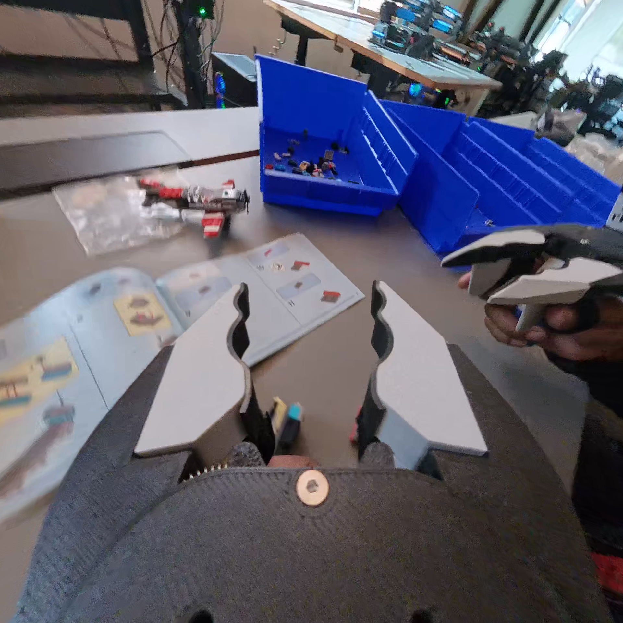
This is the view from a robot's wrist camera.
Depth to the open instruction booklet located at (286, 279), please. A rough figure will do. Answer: 12 in.
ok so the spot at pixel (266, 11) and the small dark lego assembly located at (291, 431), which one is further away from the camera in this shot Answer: The spot at pixel (266, 11).
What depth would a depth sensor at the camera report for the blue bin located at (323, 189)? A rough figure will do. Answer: 14 in.
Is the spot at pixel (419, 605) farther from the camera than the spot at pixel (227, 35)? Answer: No.
